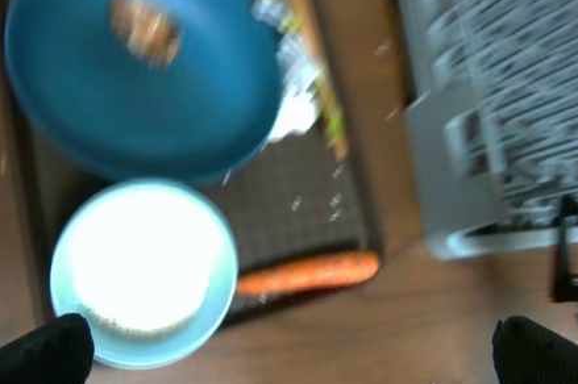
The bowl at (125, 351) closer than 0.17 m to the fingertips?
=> No.
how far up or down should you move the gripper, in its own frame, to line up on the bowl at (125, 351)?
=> Down 0.151 m.
